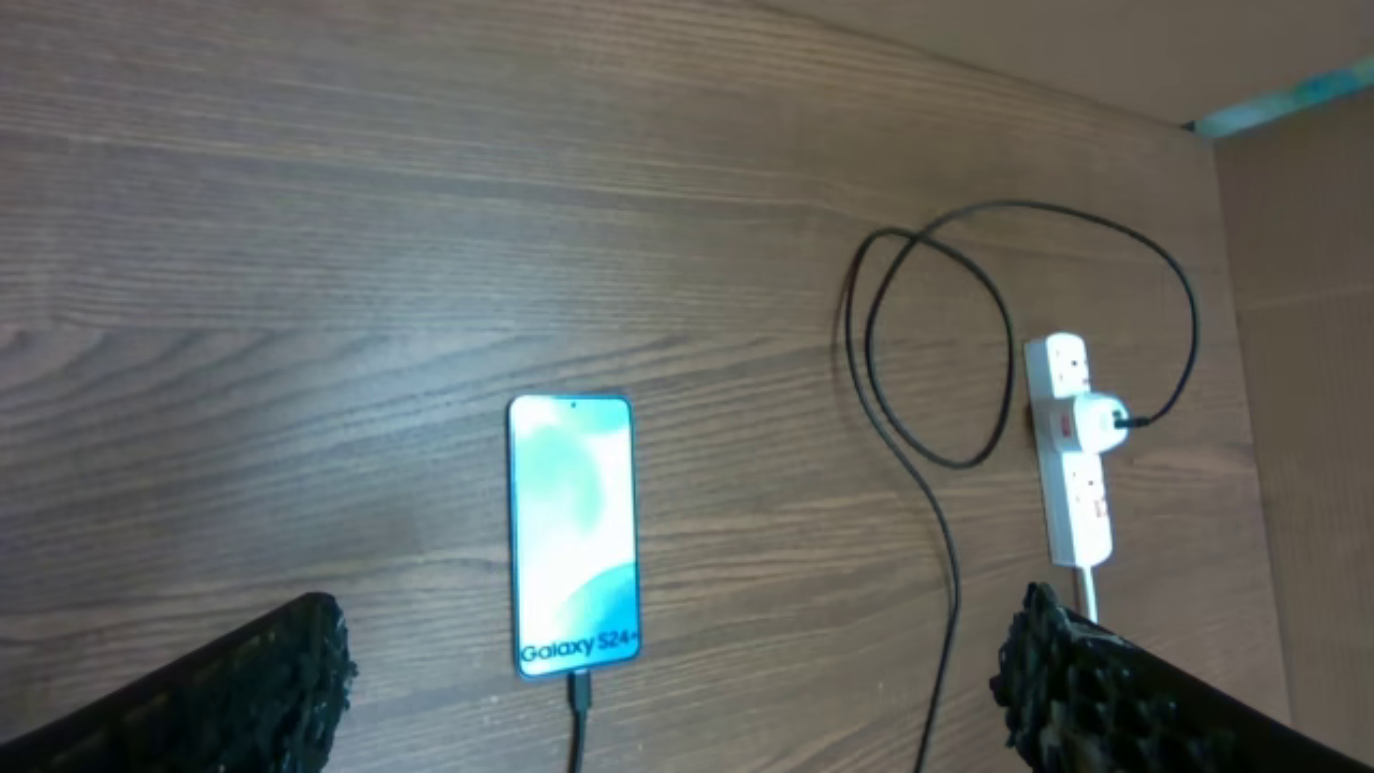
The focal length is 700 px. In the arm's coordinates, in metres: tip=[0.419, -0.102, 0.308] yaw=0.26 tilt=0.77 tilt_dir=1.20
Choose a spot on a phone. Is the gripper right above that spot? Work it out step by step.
Phone: pixel (574, 540)
Going straight down, the gripper lands at: (391, 523)
Gap right in the image ≈ 0.099 m
Gap up in the image ≈ -0.011 m
Image right, in the arm's axes = (cos(yaw), sin(yaw)) = (cos(0.26), sin(0.26)) = (0.966, 0.257)
Image up, in the arm's axes = (-sin(yaw), cos(yaw)) = (-0.257, 0.966)
Move = gap right × image right + gap up × image up = 0.099 × (0.966, 0.257) + (-0.011) × (-0.257, 0.966) = (0.098, 0.015) m
New position = tip + move = (0.419, -0.102) + (0.098, 0.015) = (0.517, -0.087) m
Distance to move = √(0.098² + 0.015²) = 0.099 m
Lined up (within 0.02 m)? 0.099 ≥ 0.02, so no
